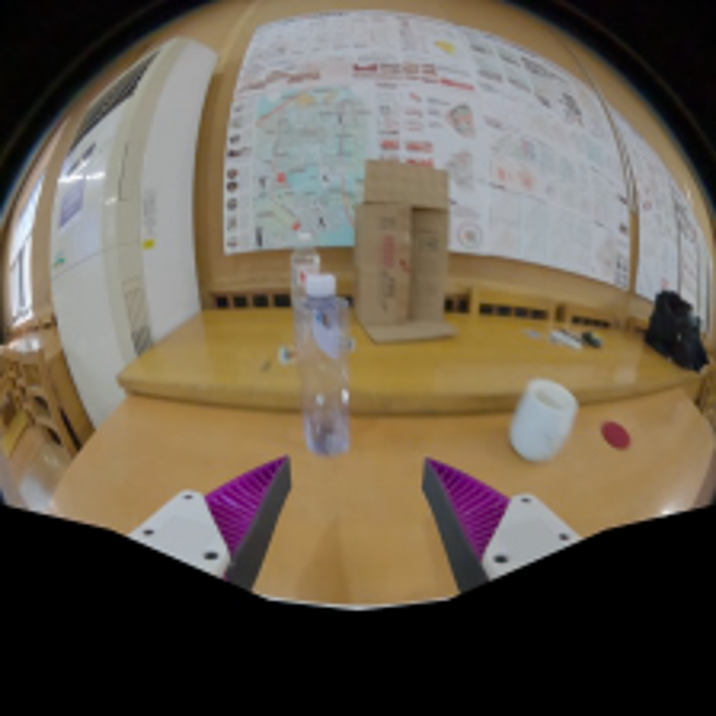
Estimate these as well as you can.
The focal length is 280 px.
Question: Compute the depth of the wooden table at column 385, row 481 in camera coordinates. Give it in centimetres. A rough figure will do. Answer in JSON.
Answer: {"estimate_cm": 32}

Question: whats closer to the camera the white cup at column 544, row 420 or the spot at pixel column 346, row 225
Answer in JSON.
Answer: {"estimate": "white cup at column 544, row 420"}

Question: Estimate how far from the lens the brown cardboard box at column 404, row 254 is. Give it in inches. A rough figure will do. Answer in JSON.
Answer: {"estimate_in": 24}

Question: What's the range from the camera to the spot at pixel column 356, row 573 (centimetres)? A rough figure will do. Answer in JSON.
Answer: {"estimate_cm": 21}

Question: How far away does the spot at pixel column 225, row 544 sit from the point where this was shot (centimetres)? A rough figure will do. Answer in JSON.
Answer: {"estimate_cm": 7}

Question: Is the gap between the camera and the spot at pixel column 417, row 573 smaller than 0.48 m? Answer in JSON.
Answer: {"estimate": true}

